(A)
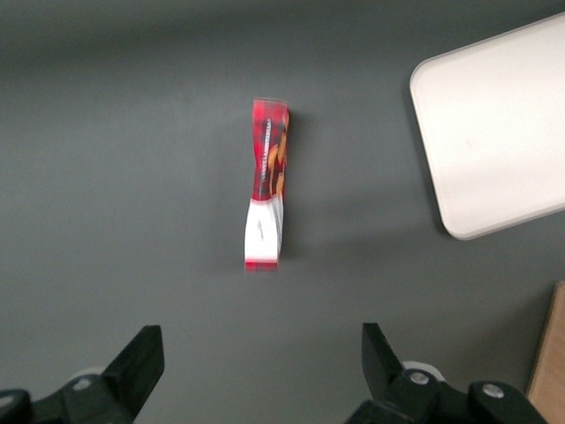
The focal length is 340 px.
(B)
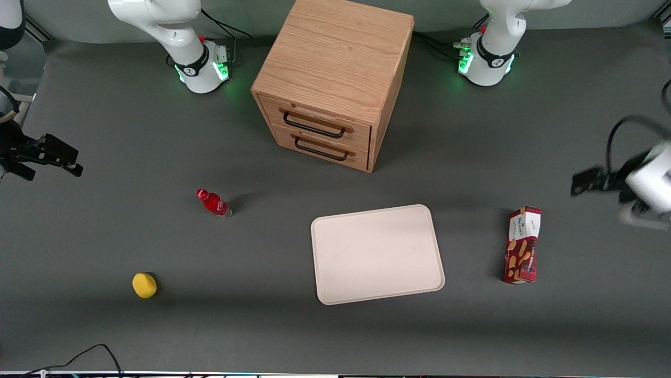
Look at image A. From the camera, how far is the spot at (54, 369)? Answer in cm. 57.7 cm
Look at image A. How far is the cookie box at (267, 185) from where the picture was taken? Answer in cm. 42.9 cm
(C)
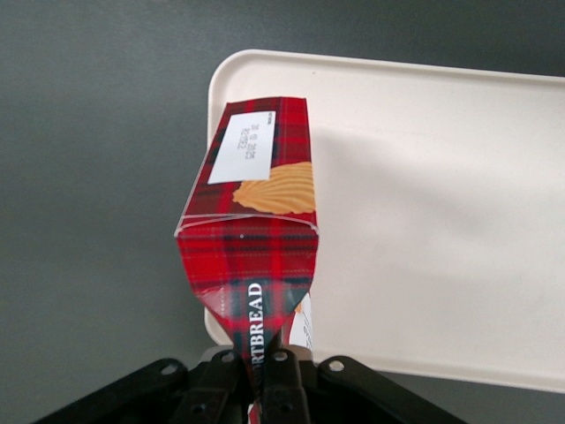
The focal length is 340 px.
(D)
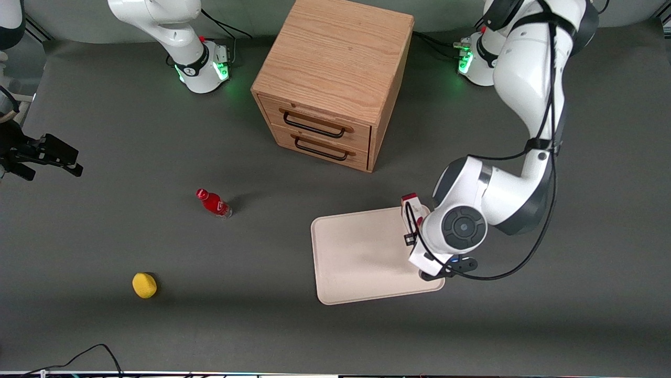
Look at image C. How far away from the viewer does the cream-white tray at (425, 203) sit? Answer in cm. 29.0 cm
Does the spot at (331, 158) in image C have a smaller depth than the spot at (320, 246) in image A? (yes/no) yes
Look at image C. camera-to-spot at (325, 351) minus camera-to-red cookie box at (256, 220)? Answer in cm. 23.2 cm
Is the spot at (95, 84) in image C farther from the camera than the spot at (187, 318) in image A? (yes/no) no
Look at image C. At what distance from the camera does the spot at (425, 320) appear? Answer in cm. 32.1 cm
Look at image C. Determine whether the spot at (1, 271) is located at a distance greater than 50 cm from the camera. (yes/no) no
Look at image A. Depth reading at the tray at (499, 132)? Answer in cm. 50.9 cm
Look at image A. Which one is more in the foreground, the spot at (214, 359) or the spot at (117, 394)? the spot at (117, 394)
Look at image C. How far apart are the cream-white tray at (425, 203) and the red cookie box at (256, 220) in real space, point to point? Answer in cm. 22.6 cm
